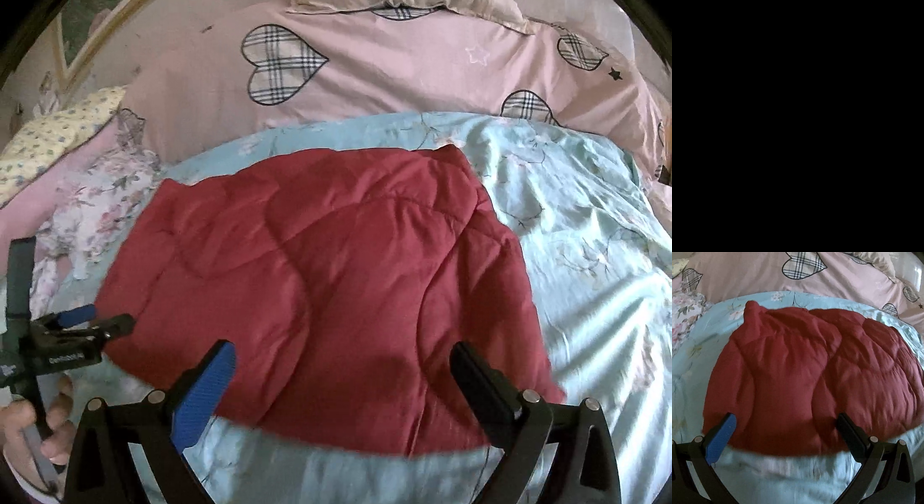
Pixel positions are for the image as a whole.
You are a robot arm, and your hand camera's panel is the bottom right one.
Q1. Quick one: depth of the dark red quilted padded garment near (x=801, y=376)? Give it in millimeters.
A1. 137

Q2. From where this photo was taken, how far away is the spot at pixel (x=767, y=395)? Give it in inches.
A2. 4.8

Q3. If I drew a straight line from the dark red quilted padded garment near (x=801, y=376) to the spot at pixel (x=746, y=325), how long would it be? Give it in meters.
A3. 0.129

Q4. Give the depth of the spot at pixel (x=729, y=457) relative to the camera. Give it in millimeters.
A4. 136

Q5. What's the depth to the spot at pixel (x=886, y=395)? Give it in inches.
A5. 5.0

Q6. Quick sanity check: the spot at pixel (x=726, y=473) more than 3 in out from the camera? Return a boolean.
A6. true

